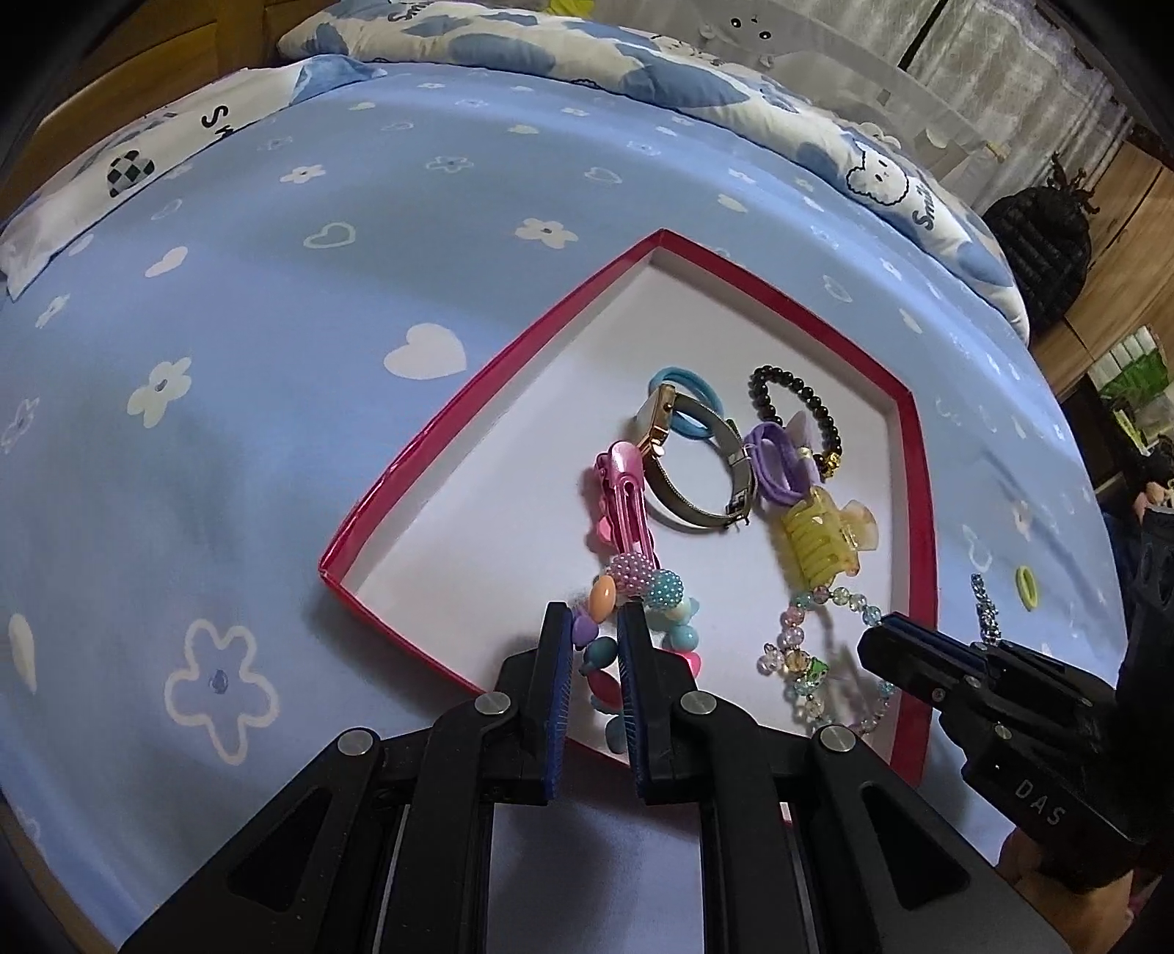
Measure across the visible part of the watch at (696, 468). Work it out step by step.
Real size ≈ 6.1 cm
Edges: (670, 384), (716, 528)
Apparent size = √((716 - 670)² + (528 - 384)²) = 151 px
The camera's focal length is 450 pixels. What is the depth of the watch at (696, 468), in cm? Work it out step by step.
Depth = focal length · real size / apparent size = 450 · 6.1 / 151 = 18.2 cm
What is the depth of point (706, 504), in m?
0.185
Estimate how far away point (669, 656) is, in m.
0.096
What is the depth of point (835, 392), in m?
0.266
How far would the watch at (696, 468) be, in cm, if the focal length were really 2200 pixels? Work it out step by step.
Depth = focal length · real size / apparent size = 2200 · 6.1 / 151 = 88.9 cm
